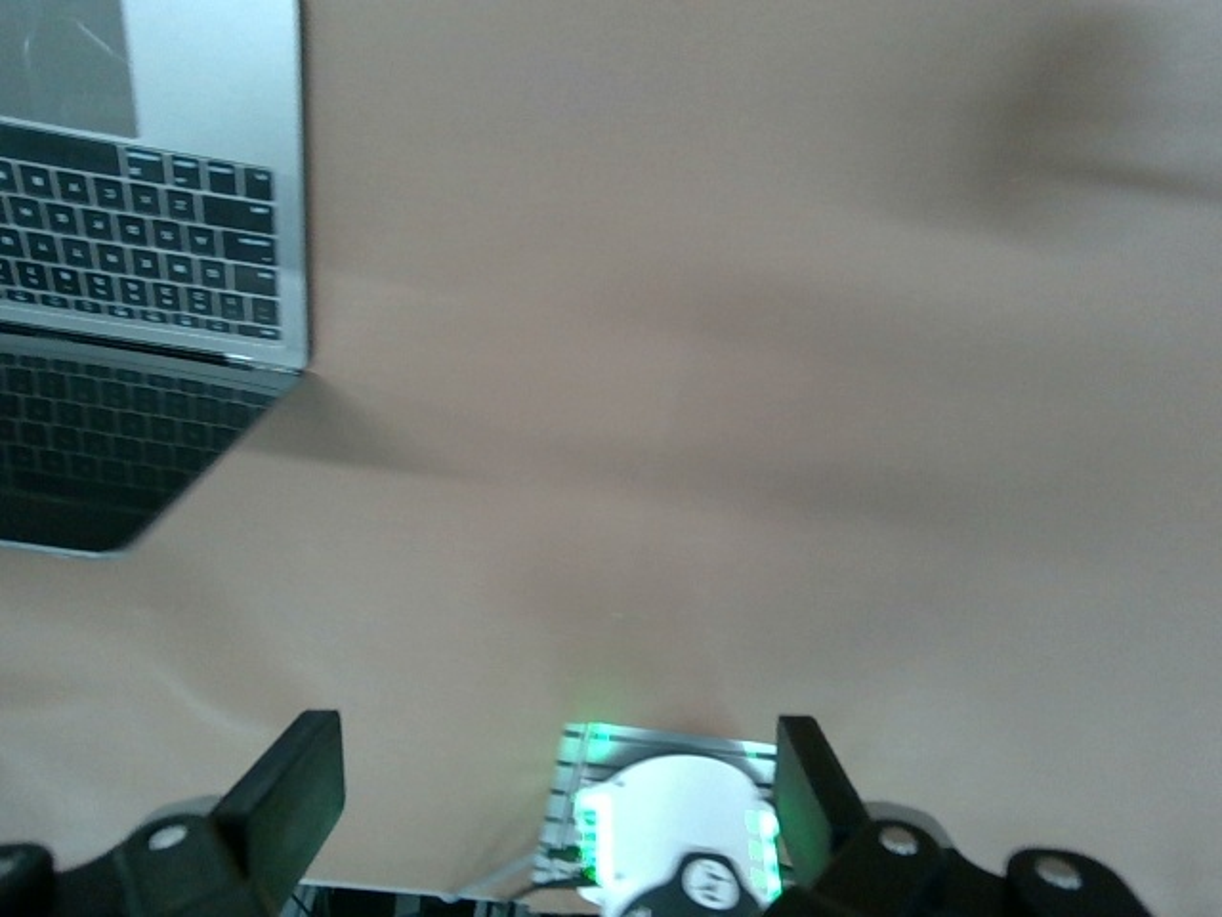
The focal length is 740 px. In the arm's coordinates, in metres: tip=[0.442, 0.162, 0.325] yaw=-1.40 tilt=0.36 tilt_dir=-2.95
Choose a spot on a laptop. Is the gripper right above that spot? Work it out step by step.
Laptop: pixel (182, 249)
Where the gripper would land: (586, 315)
Gap right in the picture ≈ -0.234 m
Gap up in the picture ≈ 0.046 m
Picture right, in the arm's axes = (cos(yaw), sin(yaw)) = (cos(-1.40), sin(-1.40)) = (0.170, -0.985)
Picture up, in the arm's axes = (-sin(yaw), cos(yaw)) = (0.985, 0.170)
Move = gap right * picture right + gap up * picture up = -0.234 * (0.170, -0.985) + 0.046 * (0.985, 0.170) = (0.006, 0.238) m
Target = tip + move = (0.442, 0.162) + (0.006, 0.238) = (0.448, 0.400) m
Length of the move = sqrt(0.006^2 + 0.238^2) = 0.238 m
Lined up (within 0.02 m)? 0.238 >= 0.02, so no
